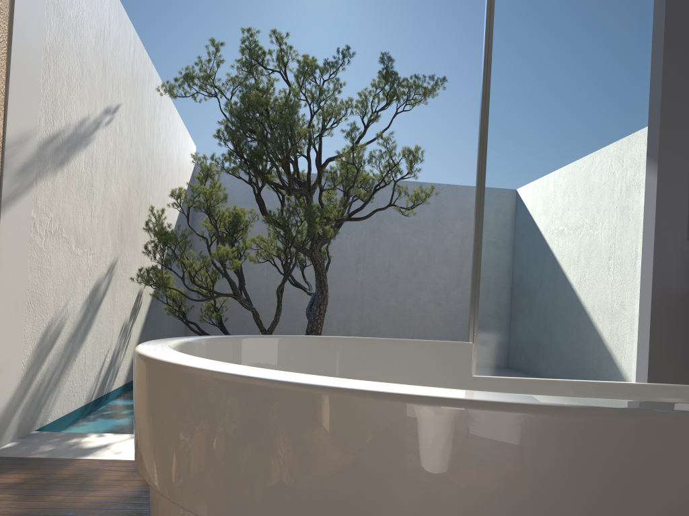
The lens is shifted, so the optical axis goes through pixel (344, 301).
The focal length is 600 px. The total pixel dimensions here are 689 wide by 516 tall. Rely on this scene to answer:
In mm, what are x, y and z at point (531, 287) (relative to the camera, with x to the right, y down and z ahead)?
(957, -71, 3052)

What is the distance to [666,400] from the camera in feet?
4.36

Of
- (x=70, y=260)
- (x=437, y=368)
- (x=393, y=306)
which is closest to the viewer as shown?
(x=437, y=368)

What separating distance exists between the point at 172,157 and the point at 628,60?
514 centimetres

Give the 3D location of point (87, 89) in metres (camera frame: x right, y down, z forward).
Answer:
(-1.67, -1.38, 3.86)

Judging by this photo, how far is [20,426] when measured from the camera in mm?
3129

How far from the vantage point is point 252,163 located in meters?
5.07

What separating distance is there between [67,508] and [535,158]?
2636 millimetres

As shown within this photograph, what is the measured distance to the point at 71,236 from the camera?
3728 mm

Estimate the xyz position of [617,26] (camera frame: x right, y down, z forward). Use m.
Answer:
(1.43, -1.44, 3.11)

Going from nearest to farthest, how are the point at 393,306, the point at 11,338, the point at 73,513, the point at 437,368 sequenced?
the point at 437,368
the point at 73,513
the point at 11,338
the point at 393,306

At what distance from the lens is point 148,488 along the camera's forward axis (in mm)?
2404

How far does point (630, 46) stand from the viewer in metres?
3.12

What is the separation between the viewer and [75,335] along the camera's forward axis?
3.89 metres

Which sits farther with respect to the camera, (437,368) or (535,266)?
(535,266)

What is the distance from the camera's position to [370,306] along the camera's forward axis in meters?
8.89

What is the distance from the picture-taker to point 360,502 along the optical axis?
1.46ft

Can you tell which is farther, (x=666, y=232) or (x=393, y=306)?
(x=393, y=306)

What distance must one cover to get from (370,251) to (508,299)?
5.92m

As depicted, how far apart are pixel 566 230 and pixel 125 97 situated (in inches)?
142

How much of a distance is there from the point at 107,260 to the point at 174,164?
2836 millimetres

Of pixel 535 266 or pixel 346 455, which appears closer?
pixel 346 455

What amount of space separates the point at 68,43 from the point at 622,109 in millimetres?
3140
